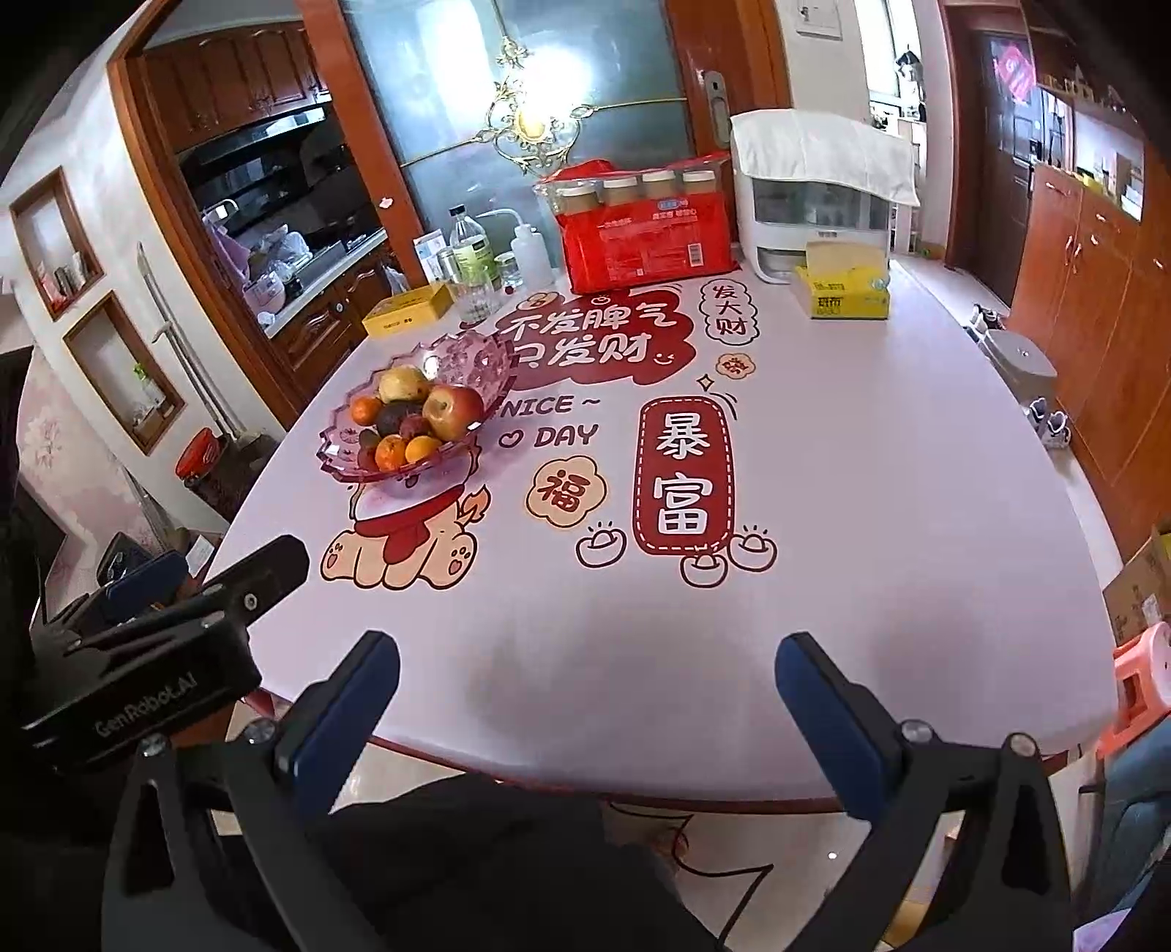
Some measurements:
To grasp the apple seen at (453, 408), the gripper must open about 0.064 m.
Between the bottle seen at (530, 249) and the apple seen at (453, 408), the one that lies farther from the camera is the bottle.
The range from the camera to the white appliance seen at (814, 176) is 0.454 m.
